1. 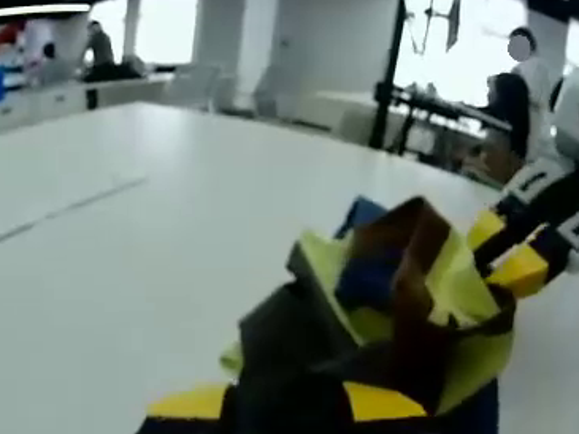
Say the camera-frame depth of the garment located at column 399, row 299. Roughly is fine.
4 in

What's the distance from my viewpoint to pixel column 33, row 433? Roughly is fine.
4 in

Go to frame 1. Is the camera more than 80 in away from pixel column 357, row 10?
Yes

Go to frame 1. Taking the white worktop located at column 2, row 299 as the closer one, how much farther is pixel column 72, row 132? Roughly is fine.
17 in

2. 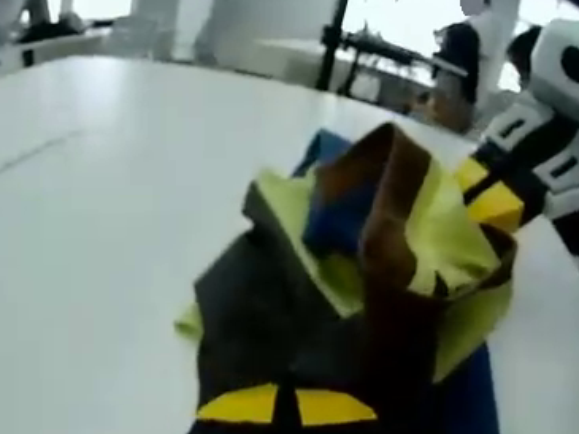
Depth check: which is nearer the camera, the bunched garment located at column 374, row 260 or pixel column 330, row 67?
The bunched garment located at column 374, row 260

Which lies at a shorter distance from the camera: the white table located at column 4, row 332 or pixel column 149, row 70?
The white table located at column 4, row 332

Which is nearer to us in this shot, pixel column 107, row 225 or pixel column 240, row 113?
Pixel column 107, row 225

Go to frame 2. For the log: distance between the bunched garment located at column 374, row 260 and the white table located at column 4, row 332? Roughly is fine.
7 in

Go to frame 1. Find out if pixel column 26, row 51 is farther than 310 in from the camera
No

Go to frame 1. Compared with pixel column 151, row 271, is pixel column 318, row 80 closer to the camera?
No

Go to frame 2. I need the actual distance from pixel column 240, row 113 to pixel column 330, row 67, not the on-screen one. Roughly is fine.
21 in

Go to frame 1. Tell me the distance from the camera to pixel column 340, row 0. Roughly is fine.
153 in

